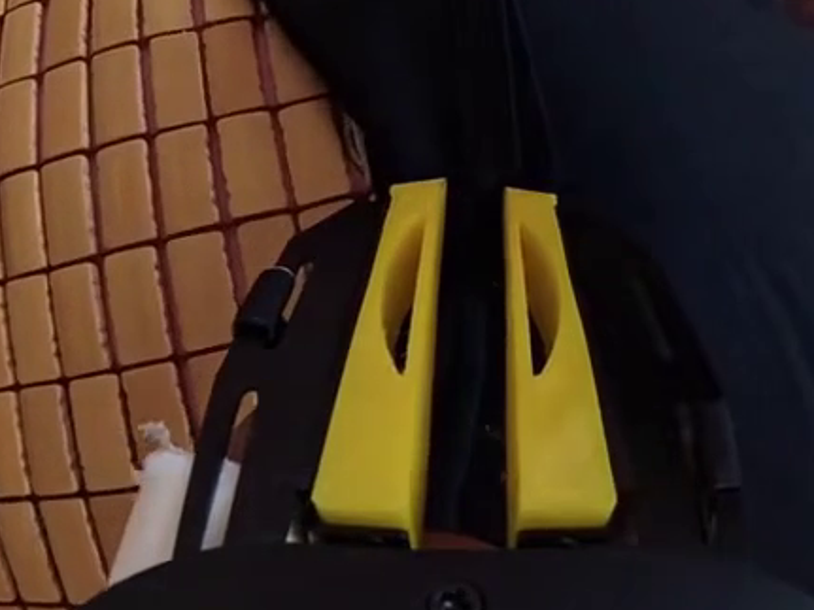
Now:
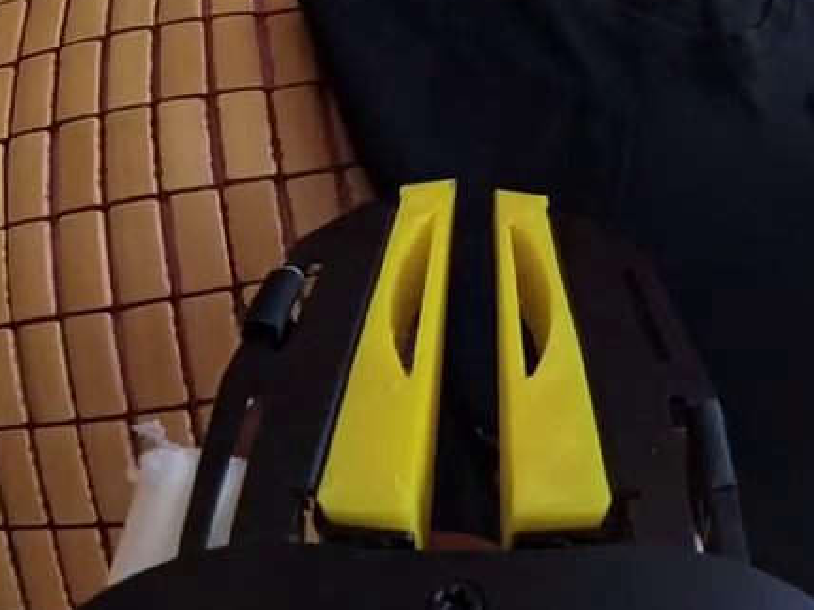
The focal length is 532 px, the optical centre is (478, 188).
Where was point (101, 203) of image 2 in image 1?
[84, 54]
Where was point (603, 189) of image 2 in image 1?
[591, 16]
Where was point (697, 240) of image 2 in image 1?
[699, 69]
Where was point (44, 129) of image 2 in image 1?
[37, 1]
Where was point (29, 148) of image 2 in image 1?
[19, 31]
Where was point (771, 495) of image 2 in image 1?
[806, 353]
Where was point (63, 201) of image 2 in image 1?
[50, 58]
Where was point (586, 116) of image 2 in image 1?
out of view
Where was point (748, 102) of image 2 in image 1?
out of view
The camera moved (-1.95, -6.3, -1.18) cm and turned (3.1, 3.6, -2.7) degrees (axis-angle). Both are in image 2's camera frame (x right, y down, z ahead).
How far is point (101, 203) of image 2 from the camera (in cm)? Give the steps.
Match in image 1: (84, 54)
Lens distortion: too large to triangulate
Estimated depth ≈ 19.5 cm
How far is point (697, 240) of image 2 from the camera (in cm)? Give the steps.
Match in image 1: (699, 69)
Lens distortion: too large to triangulate
Estimated depth ≈ 25.0 cm
